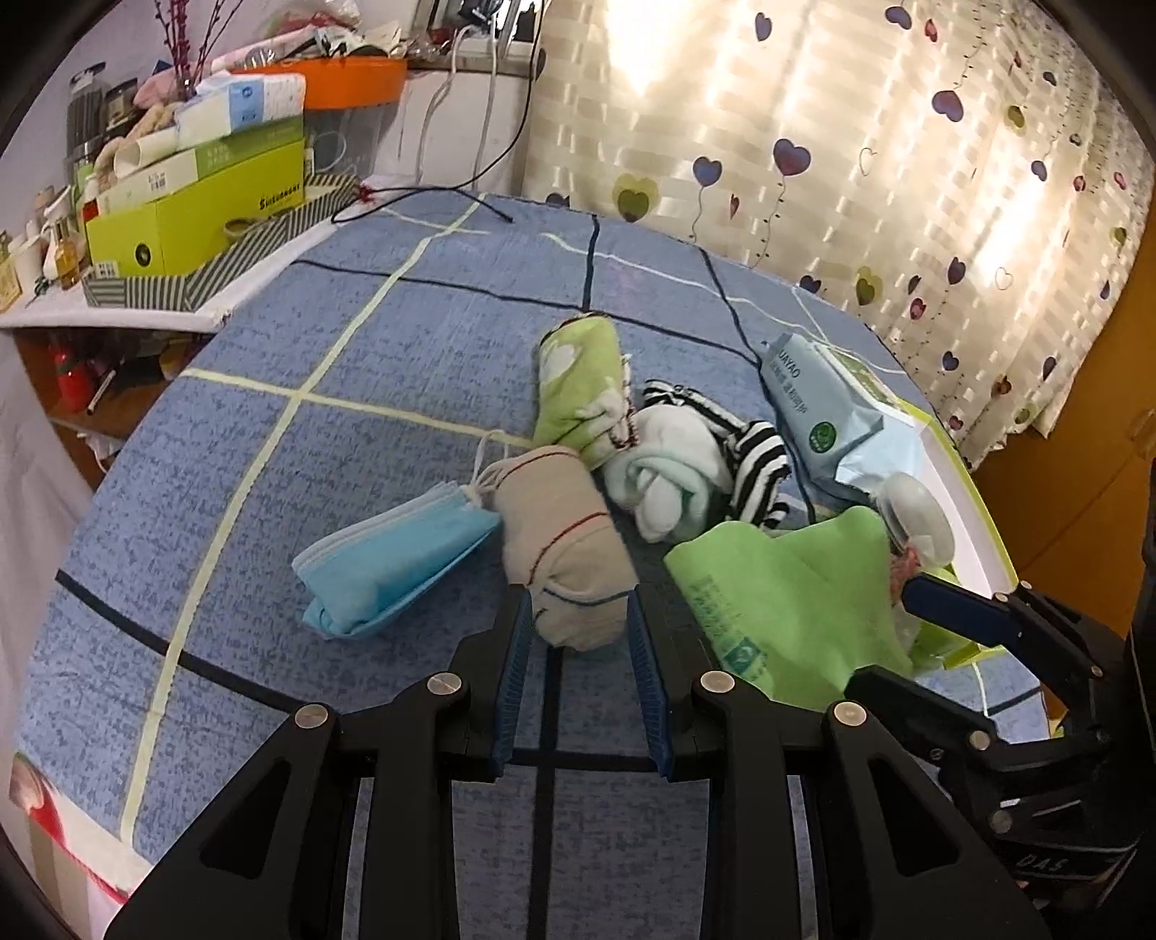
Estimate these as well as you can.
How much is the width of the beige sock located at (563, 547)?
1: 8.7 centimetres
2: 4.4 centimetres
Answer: 2: 4.4 centimetres
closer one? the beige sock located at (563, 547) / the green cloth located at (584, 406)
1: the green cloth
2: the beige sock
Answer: 2: the beige sock
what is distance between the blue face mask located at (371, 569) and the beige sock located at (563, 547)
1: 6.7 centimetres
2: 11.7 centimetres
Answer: 1: 6.7 centimetres
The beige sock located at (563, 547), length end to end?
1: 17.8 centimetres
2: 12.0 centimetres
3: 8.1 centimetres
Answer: 3: 8.1 centimetres
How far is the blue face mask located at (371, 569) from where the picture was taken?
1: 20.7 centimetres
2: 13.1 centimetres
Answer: 2: 13.1 centimetres
